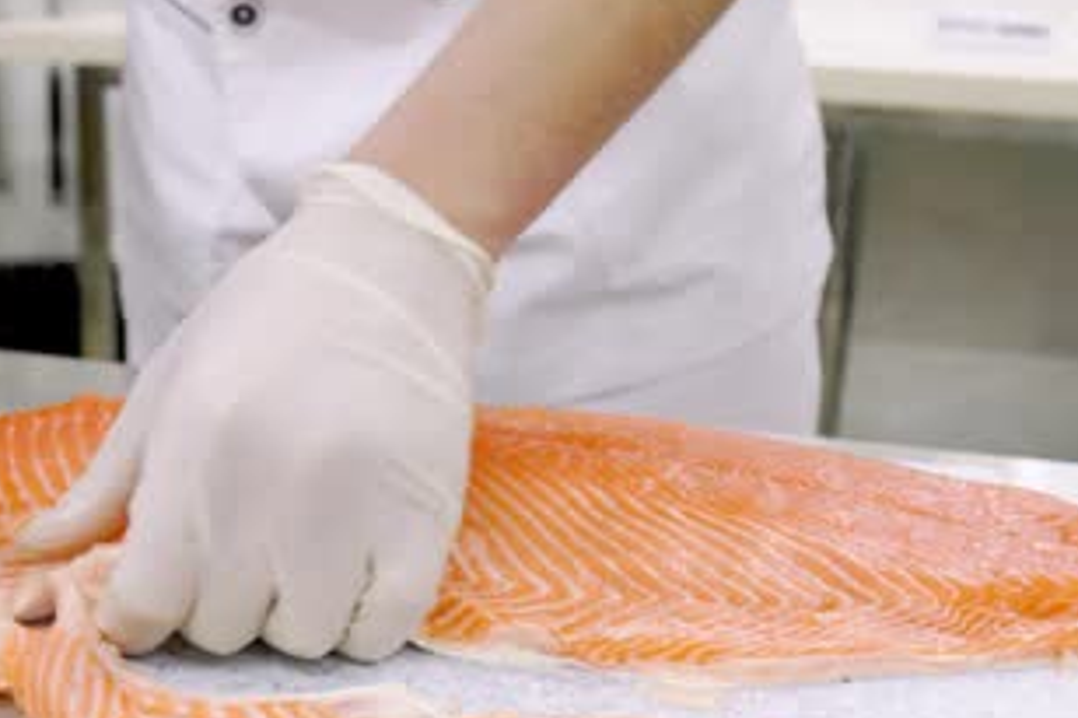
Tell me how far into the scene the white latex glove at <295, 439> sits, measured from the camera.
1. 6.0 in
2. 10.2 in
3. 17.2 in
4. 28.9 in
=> 4
